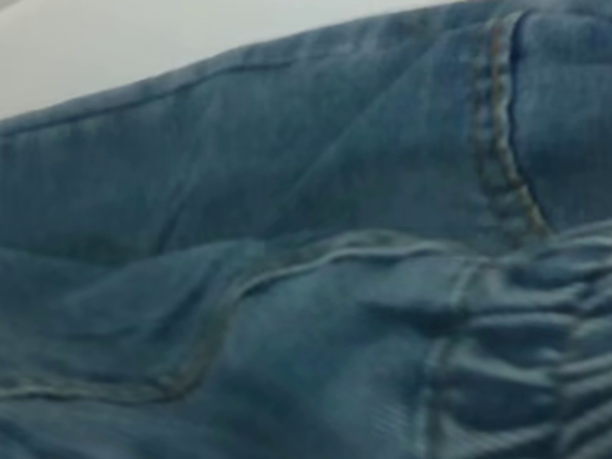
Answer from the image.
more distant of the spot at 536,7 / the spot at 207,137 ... spot at 207,137
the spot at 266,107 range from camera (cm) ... 32.2
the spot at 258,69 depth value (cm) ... 32.7
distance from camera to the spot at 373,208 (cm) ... 28.6
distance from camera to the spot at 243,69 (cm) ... 33.1
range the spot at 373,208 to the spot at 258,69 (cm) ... 7.0
